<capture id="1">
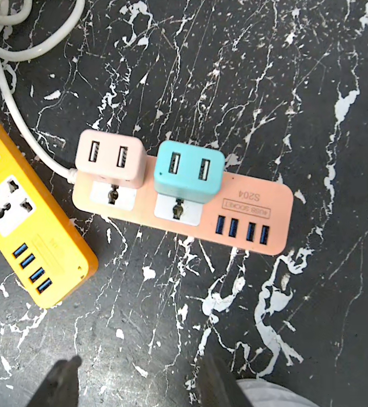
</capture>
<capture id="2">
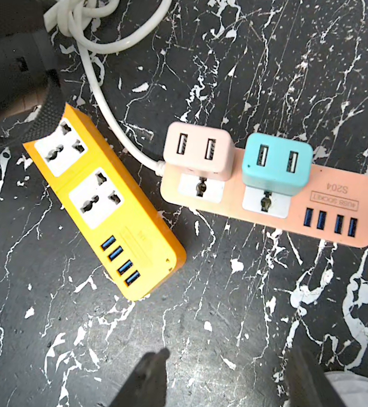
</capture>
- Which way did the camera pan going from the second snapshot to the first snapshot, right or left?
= right
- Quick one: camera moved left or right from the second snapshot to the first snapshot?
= right
